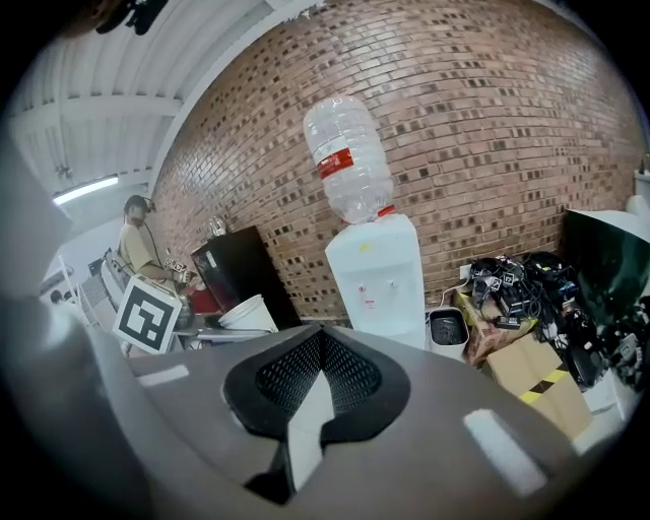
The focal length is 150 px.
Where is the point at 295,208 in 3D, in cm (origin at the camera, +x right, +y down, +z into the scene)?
(-19.2, -31.0, 94.4)

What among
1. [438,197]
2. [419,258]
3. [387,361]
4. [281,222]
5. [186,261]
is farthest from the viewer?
[186,261]

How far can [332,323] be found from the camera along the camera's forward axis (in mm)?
1255

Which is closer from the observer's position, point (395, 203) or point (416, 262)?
point (416, 262)

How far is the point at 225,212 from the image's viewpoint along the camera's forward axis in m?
1.176

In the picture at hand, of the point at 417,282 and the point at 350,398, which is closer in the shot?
the point at 350,398

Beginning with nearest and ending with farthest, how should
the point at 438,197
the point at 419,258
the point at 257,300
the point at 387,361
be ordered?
the point at 387,361 → the point at 257,300 → the point at 419,258 → the point at 438,197

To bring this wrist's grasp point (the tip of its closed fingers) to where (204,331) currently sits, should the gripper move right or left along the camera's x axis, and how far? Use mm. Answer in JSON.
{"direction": "left", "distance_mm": 133}

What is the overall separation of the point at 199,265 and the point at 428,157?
1525 mm

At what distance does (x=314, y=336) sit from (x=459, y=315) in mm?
1006

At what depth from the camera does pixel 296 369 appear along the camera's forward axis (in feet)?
0.258

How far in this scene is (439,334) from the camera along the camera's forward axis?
2.232ft

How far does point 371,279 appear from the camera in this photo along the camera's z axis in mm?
500

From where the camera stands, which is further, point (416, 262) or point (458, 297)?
point (458, 297)

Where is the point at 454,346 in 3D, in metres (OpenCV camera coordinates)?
(0.614, 0.426, 0.539)

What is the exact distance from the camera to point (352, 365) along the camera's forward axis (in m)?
0.073

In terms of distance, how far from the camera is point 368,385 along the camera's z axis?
6.1 cm

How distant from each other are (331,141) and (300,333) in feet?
1.636

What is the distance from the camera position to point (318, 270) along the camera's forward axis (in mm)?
1083

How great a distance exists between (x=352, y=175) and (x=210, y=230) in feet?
3.575

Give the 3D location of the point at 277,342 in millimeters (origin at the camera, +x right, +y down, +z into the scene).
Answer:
(-28, 50, 81)

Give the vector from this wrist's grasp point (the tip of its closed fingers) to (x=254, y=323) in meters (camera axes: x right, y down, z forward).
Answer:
(-0.091, 0.039, 0.086)

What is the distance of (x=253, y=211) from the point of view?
1.067 metres

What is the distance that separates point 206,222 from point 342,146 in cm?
158.3

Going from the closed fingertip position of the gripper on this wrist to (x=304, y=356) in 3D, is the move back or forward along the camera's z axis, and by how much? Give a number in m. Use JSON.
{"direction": "back", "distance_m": 0.021}

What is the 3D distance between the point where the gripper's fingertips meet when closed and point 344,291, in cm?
47.2

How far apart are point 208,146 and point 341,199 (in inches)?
54.84
